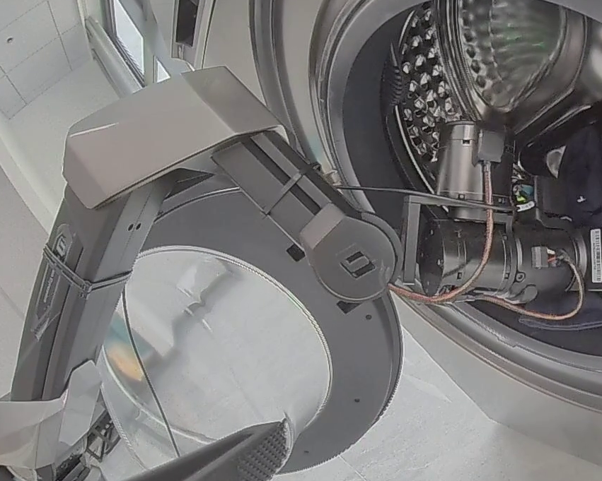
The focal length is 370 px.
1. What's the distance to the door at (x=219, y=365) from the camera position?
44.7 cm
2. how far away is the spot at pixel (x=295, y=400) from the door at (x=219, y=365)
10.0 cm
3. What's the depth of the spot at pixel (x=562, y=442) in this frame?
38.9 cm
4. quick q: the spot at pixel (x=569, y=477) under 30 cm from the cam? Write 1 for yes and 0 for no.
0
